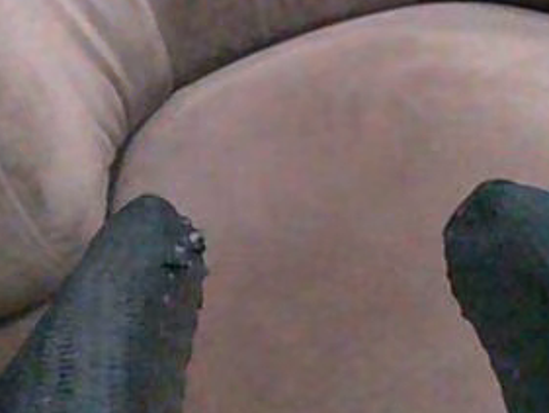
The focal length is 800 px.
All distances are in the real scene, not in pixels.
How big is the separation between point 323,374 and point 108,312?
476 mm

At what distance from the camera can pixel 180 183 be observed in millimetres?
690

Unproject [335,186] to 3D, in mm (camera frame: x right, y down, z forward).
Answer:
(49, -15, 644)

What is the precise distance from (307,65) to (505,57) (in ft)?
0.631

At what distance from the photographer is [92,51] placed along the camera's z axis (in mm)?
671

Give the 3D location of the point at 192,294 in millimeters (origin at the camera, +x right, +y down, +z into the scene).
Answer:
(-10, 11, 97)

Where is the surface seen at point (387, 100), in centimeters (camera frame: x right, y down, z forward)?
(10.4, -9.5, 72.4)

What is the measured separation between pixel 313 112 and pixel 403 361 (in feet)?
0.896

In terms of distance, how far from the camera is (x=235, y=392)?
0.539m

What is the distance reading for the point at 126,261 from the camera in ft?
0.279

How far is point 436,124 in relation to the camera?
68.9 centimetres

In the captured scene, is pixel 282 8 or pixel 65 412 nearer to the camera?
pixel 65 412

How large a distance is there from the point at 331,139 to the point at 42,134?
0.815 feet

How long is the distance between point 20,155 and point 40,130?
0.028 meters

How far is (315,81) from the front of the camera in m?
0.769

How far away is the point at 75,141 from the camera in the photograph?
23.97 inches

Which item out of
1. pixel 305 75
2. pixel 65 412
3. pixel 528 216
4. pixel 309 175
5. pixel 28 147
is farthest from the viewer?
pixel 305 75

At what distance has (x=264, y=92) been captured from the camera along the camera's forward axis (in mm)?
771

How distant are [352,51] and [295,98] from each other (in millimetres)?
99

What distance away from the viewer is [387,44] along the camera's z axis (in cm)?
81.0

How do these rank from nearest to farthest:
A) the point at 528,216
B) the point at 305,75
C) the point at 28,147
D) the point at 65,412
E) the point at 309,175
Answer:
the point at 65,412 < the point at 528,216 < the point at 28,147 < the point at 309,175 < the point at 305,75

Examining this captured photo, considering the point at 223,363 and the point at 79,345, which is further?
the point at 223,363
